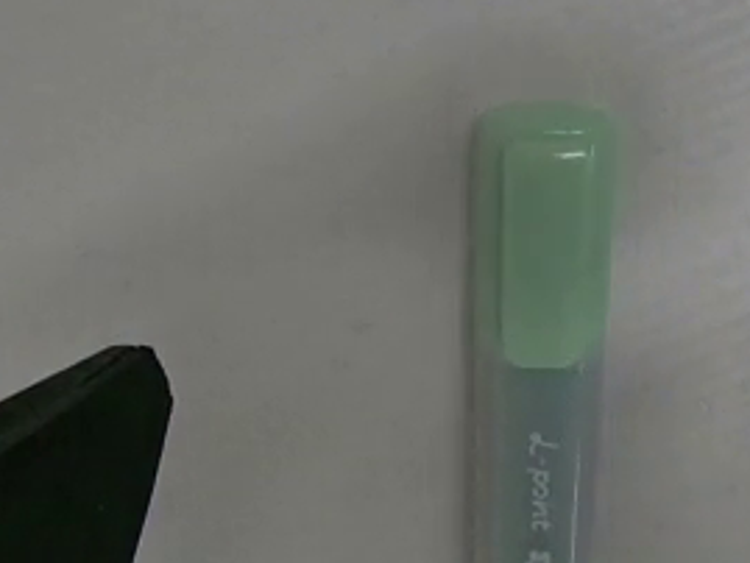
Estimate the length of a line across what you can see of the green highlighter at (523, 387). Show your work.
Real span: about 2.4 cm
Edge pixels: (475, 386), (601, 389)
Span in pixels = sqrt((601 - 475)^2 + (389 - 386)^2) = 126 px
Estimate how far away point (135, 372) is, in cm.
14.0
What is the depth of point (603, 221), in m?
0.191
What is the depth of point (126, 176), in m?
0.197
